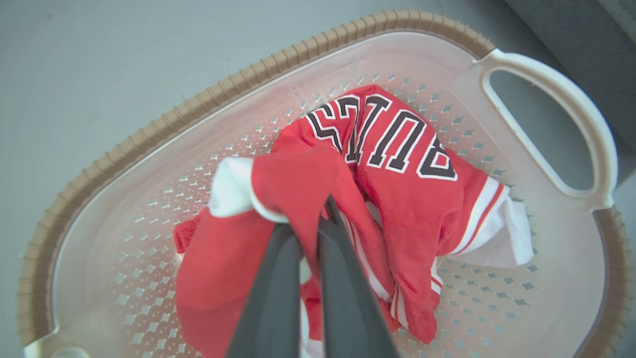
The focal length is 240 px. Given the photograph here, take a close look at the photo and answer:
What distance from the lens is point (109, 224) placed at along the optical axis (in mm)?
146

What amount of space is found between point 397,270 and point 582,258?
0.361ft

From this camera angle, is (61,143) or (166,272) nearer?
(166,272)

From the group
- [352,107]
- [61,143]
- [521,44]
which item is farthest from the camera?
[521,44]

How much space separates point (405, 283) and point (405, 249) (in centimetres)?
2.5

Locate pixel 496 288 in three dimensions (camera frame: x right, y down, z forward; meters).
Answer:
(0.133, 0.088, 0.175)

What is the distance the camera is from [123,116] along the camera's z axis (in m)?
0.278

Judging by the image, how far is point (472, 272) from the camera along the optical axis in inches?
7.82

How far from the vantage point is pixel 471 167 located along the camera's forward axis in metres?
0.180

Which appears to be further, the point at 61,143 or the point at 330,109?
the point at 61,143

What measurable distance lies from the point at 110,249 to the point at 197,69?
229 millimetres

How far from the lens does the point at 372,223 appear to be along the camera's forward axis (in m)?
0.162

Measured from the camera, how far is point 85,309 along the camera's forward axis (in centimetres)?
12.6

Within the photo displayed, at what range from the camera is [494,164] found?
0.177 metres

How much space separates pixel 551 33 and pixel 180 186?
1.406 ft

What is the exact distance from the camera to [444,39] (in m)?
0.153

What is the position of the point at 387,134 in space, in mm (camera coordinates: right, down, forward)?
(50, -27, 176)

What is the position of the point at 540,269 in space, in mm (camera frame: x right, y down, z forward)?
(150, 66, 157)

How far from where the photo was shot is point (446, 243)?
0.531ft

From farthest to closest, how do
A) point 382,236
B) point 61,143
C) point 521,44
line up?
point 521,44, point 61,143, point 382,236

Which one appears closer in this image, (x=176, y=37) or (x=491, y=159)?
(x=491, y=159)

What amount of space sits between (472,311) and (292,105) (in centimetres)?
20.7

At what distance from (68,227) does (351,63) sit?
19.8 centimetres
